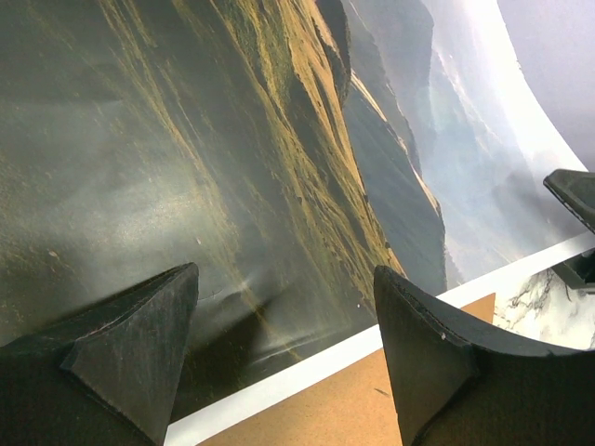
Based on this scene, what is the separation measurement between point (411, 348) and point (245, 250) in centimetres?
9.1

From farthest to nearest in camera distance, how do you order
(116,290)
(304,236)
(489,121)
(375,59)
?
(489,121), (375,59), (304,236), (116,290)

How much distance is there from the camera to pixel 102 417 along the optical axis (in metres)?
0.079

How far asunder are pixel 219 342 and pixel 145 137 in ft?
0.301

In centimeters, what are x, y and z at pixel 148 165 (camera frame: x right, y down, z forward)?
(-6.2, -2.5, 14.8)

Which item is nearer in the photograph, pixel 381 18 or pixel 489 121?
pixel 381 18

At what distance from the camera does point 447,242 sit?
0.825ft

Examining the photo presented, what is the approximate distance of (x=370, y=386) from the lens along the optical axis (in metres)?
0.198

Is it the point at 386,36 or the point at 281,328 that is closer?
the point at 281,328

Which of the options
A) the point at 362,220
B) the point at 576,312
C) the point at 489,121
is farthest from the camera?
the point at 576,312

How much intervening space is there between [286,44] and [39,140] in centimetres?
12.7

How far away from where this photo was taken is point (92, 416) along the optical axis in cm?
7.5

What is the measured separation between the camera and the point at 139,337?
9.7 centimetres

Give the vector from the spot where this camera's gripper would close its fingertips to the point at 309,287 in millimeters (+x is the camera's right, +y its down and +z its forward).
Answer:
(11, 11, 35)

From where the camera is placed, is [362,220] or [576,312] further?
[576,312]

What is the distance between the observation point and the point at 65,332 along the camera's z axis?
81 millimetres

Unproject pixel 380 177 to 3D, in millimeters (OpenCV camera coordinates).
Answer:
(49, -30, 223)

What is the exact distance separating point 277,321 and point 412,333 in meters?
0.086

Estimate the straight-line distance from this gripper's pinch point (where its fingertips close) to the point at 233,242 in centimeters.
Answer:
3.1

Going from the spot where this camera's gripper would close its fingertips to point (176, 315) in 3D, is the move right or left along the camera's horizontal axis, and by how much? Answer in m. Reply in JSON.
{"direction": "left", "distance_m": 0.036}

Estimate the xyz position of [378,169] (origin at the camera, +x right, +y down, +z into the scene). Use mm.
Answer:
(48, -35, 223)

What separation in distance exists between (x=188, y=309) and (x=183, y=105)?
3.46 inches

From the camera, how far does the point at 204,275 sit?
0.155m

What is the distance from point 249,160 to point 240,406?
4.37 inches

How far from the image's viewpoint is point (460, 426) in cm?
7.1

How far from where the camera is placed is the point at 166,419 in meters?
0.116

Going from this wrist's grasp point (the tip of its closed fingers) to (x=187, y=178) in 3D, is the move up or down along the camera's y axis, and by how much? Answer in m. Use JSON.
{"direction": "up", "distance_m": 0.040}
